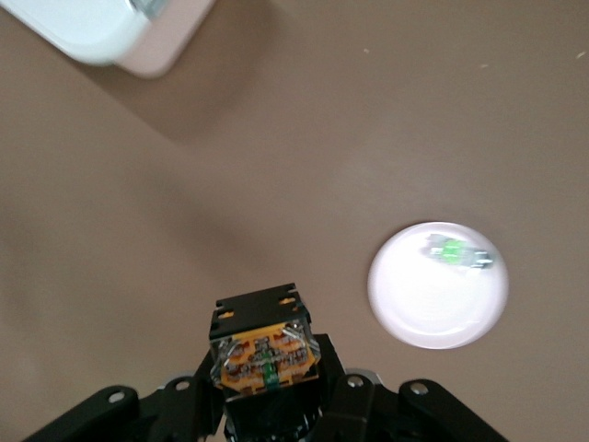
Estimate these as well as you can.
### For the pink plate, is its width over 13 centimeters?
yes

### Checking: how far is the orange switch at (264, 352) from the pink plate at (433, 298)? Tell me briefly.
46.0 centimeters

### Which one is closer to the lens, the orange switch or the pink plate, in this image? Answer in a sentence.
The closer one is the orange switch.

